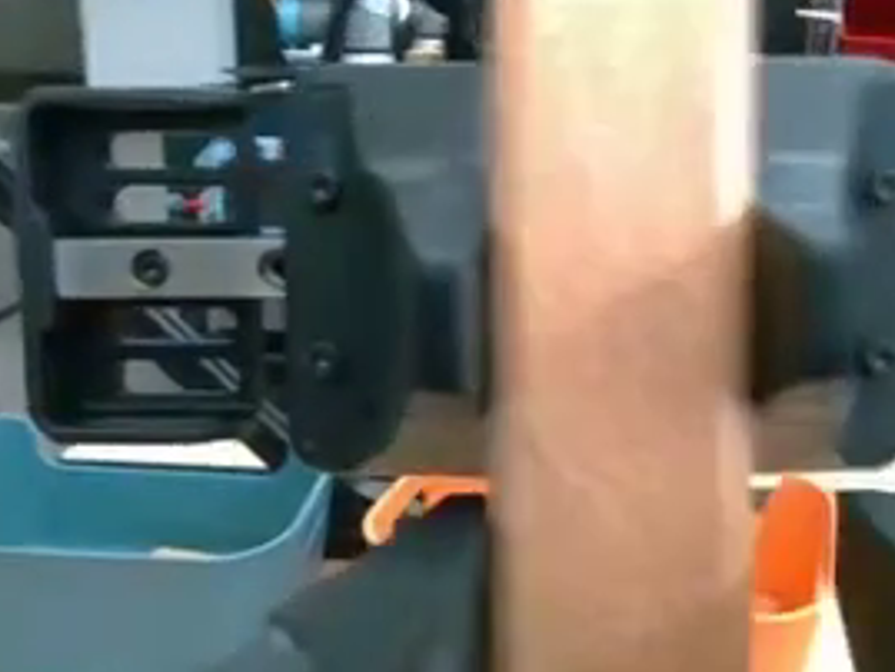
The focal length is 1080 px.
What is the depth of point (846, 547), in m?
0.103
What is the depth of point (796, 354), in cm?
9.8
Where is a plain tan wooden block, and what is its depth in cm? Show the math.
Location: (617, 48)
Edge pixels: (497, 385), (743, 385)
Size in the image = 743 - 497 = 246 px
Physical size ≈ 2.3 cm
Distance = focal length × physical size / size in the image = 1080 × 2.3 / 246 = 10.1 cm
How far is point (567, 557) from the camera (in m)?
0.100
